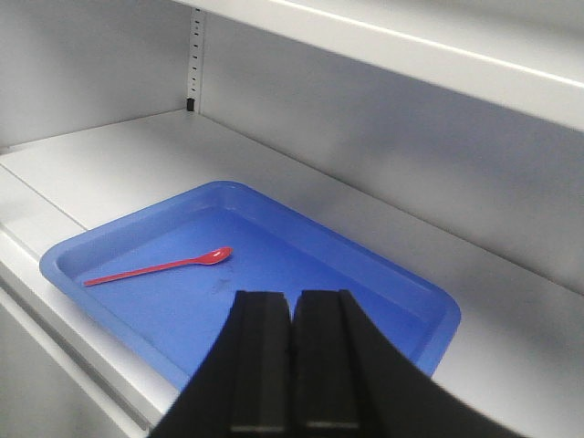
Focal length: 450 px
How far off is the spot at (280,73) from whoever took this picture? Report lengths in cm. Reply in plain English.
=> The spot at (280,73) is at a depth of 71.1 cm.
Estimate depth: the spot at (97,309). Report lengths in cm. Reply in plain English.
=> The camera sees the spot at (97,309) at a depth of 35.6 cm.
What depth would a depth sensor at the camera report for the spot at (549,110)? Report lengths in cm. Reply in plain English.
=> The spot at (549,110) appears at a camera distance of 19.7 cm.
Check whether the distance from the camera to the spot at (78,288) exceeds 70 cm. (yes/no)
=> No
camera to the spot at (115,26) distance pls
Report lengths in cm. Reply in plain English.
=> Measured from the camera, the spot at (115,26) is 66.1 cm away.
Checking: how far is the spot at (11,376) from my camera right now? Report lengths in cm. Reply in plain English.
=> The estimated depth of the spot at (11,376) from the camera is 53.3 cm.
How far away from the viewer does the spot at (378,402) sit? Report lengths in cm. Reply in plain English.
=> The camera depth at the spot at (378,402) is 7.0 cm.
